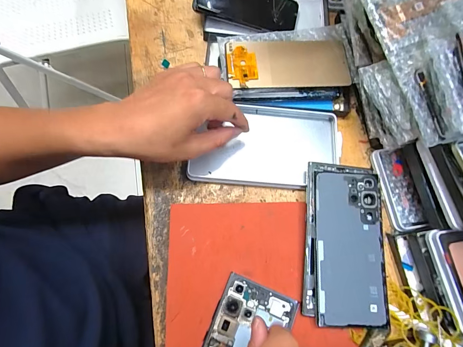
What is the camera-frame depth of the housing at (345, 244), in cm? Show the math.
Opposite edges: (341, 165), (340, 327)
Actual size across the view ≈ 17.7 cm
Size in the image = √((341 − 340)² + (327 − 165)²) = 162 px
Focal length ≈ 270 px
Distance from the camera = focal length × actual size ÷ size in the image = 270 × 17.7 ÷ 162 = 29.5 cm
